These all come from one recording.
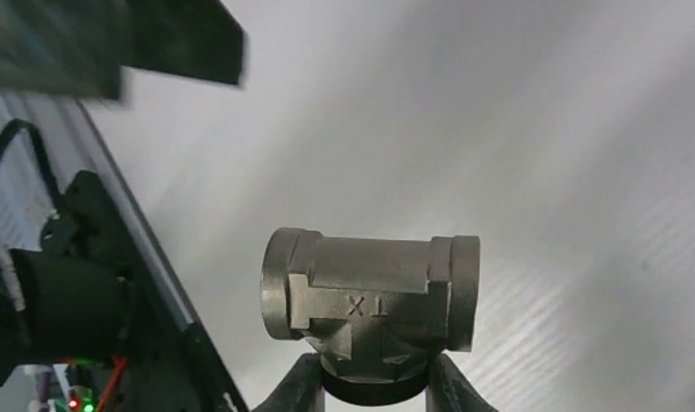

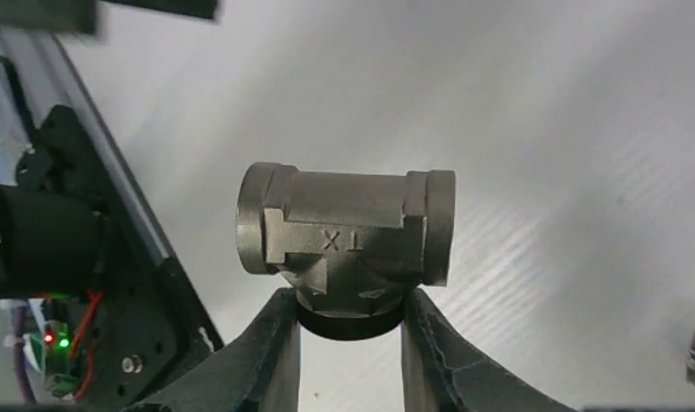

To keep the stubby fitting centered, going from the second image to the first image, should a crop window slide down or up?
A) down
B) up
A
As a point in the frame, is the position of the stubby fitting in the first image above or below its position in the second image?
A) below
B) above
A
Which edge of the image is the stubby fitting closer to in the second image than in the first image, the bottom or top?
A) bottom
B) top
B
